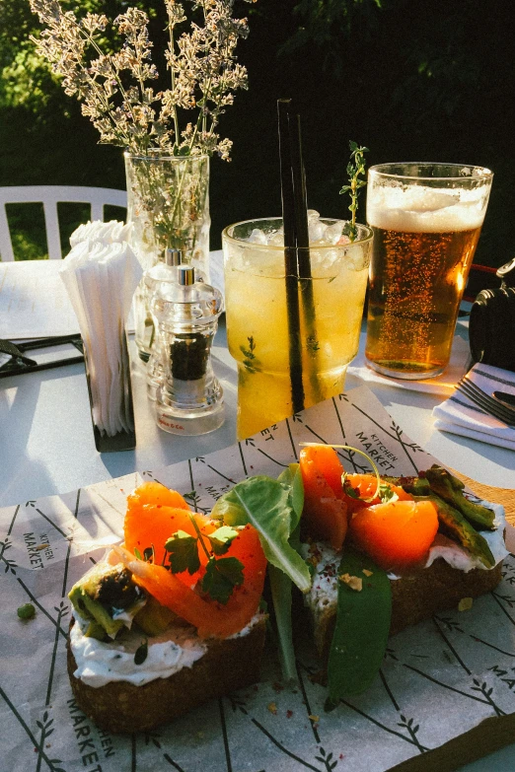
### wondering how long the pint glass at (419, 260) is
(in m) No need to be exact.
Roughly 0.15 m at its longest.

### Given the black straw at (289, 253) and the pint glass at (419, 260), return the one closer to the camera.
That would be the black straw.

